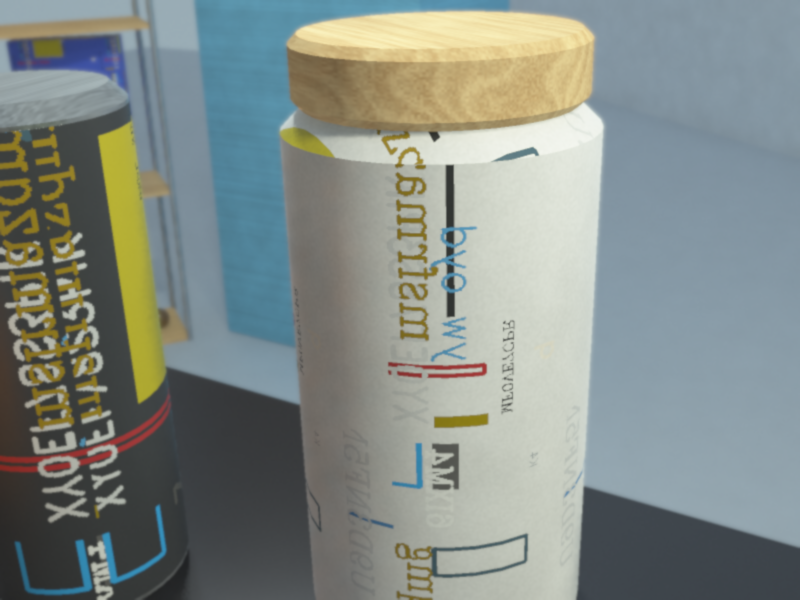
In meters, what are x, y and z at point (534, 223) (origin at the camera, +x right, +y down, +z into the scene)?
(0.026, -0.015, 0.183)

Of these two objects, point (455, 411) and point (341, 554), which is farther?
point (341, 554)

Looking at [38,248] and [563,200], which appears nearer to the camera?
[563,200]

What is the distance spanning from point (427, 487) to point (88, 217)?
0.10m

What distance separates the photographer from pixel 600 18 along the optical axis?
404.0 centimetres

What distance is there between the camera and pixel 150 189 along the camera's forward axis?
1.87 metres

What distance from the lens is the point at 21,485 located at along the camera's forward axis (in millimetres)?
228

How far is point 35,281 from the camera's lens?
0.21 m

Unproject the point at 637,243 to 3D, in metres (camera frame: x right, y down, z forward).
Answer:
(0.606, -0.144, 2.443)

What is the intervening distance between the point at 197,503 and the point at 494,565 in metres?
0.12

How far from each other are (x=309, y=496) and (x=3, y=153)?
10.4 cm

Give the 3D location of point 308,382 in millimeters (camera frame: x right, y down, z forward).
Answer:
(-20, 18, 212)

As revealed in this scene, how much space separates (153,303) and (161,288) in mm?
2066

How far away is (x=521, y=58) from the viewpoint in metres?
0.17

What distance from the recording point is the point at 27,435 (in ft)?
0.73

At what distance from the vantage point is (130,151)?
8.75 inches

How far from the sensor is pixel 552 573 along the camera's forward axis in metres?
0.22

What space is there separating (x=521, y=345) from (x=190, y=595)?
0.12 meters

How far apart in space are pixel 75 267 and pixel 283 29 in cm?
153.4

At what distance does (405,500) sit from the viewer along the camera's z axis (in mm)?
204
